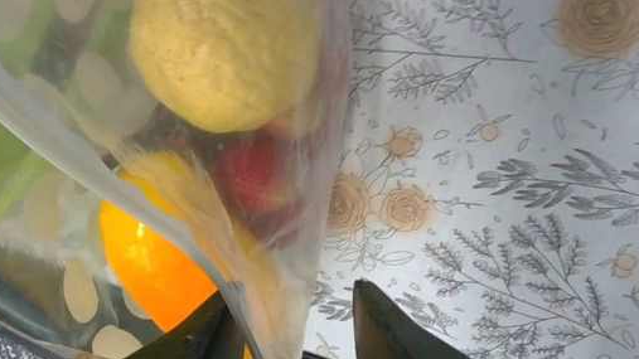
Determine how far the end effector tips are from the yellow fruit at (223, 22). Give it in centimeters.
9.3
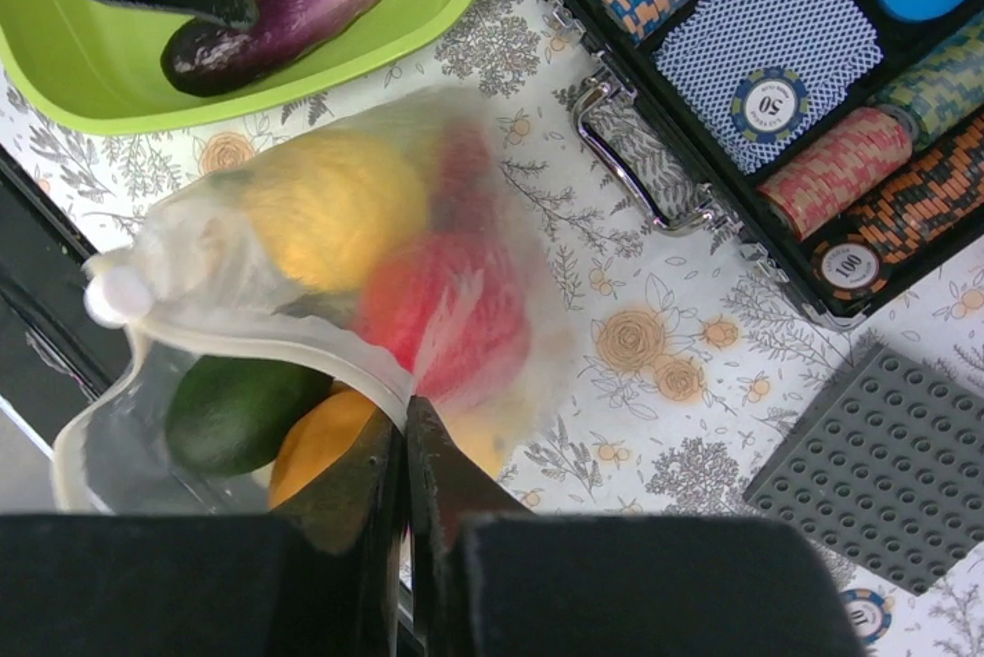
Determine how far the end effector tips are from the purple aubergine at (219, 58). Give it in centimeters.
28.9
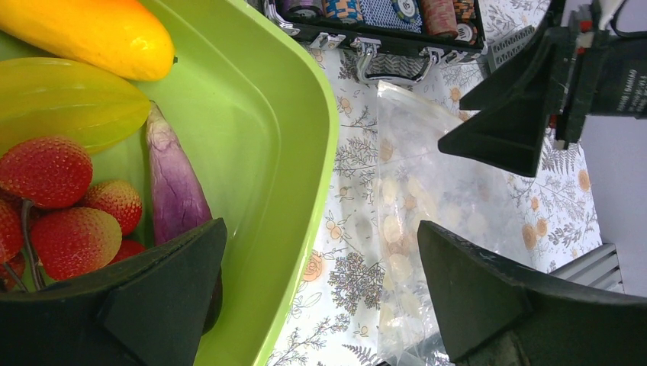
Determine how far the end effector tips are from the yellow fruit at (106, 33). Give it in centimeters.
17.6
